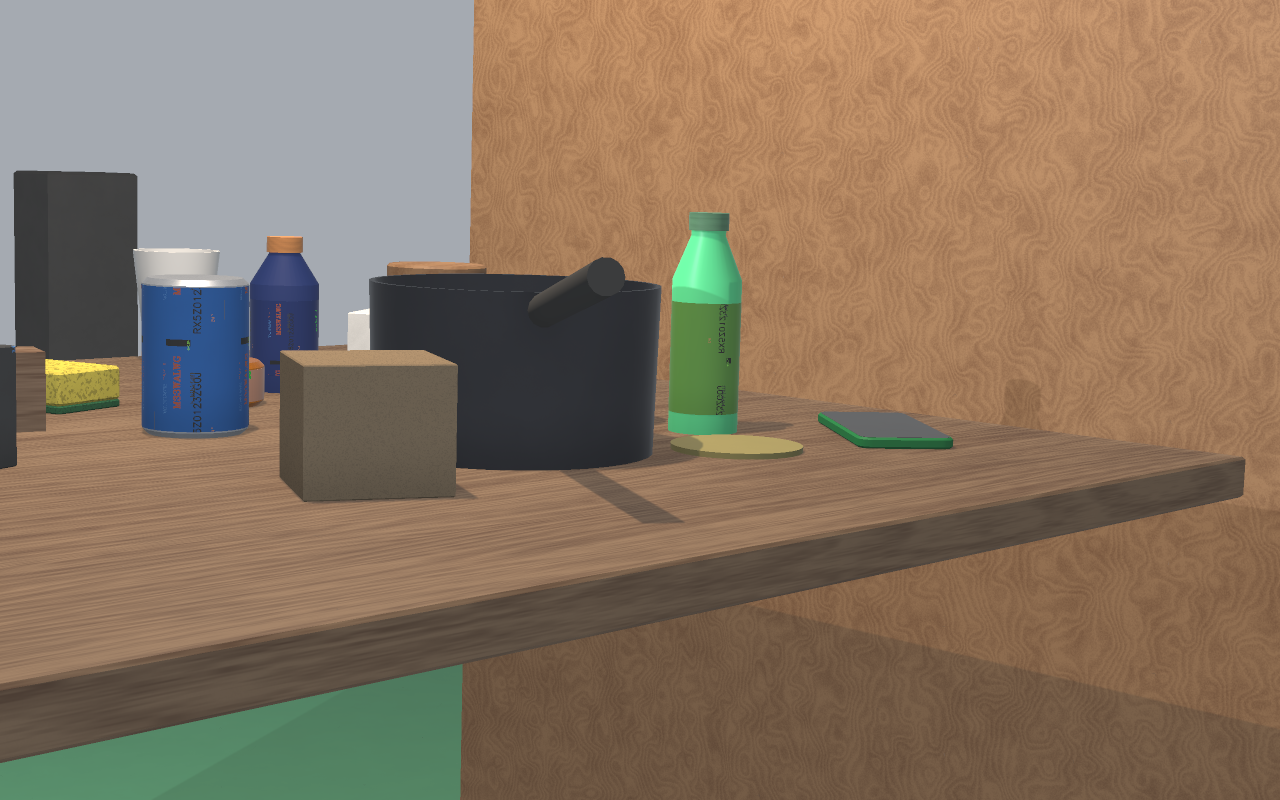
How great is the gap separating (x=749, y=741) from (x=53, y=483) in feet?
3.143

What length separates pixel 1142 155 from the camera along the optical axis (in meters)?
1.579

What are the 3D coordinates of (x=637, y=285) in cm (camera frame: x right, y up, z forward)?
(-0.2, 8.1, 136.4)

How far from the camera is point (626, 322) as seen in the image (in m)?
1.255

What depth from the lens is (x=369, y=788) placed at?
2760 millimetres

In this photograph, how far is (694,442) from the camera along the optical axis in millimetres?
1355

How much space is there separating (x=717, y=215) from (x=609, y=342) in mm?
211

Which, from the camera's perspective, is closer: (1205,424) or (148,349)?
(148,349)

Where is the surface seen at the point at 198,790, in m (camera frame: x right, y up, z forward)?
(-0.628, -0.555, 2.731)

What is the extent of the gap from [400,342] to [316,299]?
39.0 cm

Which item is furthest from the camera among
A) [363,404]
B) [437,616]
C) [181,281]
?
[181,281]

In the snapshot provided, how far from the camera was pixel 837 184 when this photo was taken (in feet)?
5.911

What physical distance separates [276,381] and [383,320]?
14.48 inches

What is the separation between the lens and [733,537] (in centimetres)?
102.8

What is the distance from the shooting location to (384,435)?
43.65 inches

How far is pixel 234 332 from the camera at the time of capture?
1337mm

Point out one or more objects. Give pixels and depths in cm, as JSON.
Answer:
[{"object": "pot", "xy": [535, 361], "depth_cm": 122.4}]

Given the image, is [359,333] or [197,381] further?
[359,333]
